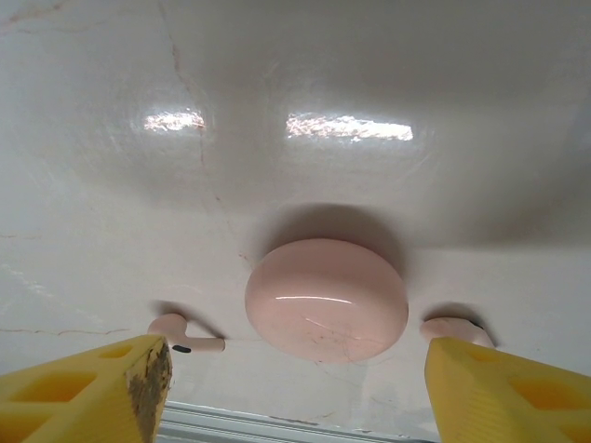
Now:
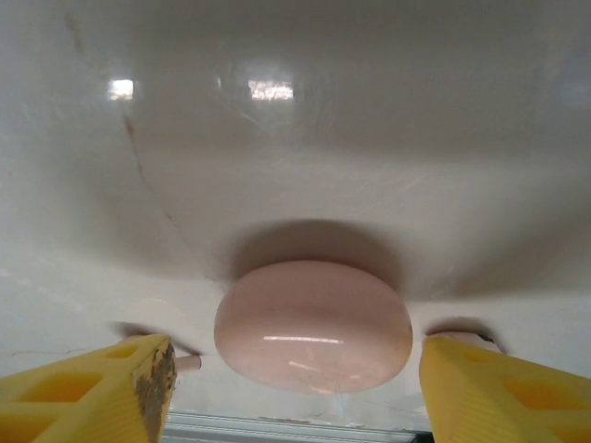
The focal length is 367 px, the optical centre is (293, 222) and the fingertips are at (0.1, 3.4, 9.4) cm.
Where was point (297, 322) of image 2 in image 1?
[315, 282]
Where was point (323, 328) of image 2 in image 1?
[336, 290]
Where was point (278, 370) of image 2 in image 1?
[296, 329]
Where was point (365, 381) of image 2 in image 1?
[368, 345]
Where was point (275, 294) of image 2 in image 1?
[298, 260]
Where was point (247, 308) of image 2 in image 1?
[274, 272]
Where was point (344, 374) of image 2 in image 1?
[350, 335]
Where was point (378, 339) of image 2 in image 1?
[379, 302]
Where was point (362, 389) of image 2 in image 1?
[366, 357]
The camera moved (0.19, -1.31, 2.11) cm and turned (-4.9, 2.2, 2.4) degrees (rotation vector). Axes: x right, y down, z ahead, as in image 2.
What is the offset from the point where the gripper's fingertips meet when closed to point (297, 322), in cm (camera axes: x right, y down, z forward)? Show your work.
Same point in image 1: (315, 282)
Lens distortion: small
Without the rotation = (315, 282) rotated by (4.9, -2.2, -2.4) degrees = (303, 249)
Parallax in y = 249 - 322 = -73 px
Pixels from centre = 249 - 222 = 27 px
Depth = (focal length * move down - pixels from centre * move ahead) / parallax = (367 * (-1.31) - 27 * 2.11) / (-73) = (-480.77 - 56.97) / (-73) = -537.74 / (-73) = 7.4 cm
Right of the camera = (x - centre x) * depth / focal length = (297 - 293) * 7.4 / 367 = 0.1 cm
Down from the camera = (y - centre y) * depth / focal length = (322 - 222) * 7.4 / 367 = 2.0 cm
Offset = (right, down, depth) - fingertips = (0.1, 2.0, 7.4) - (0.1, 3.4, 9.4) = (0.0, -1.4, -2.0) cm
Between the fingers? no
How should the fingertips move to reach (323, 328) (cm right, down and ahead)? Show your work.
Same point in image 1: (336, 290)
Lens distortion: small
Without the rotation = (336, 290) rotated by (4.9, -2.2, -2.4) degrees = (323, 256)
Parallax in y = 256 - 328 = -72 px
Pixels from centre = 256 - 222 = 34 px
Depth = (focal length * move down - pixels from centre * move ahead) / parallax = (367 * (-1.31) - 34 * 2.11) / (-72) = (-480.77 - 71.74) / (-72) = -552.51 / (-72) = 7.7 cm
Right of the camera = (x - centre x) * depth / focal length = (323 - 293) * 7.7 / 367 = 0.6 cm
Down from the camera = (y - centre y) * depth / focal length = (328 - 222) * 7.7 / 367 = 2.2 cm
Offset = (right, down, depth) - fingertips = (0.6, 2.2, 7.7) - (0.1, 3.4, 9.4) = (0.5, -1.2, -1.7) cm
Between the fingers? maybe
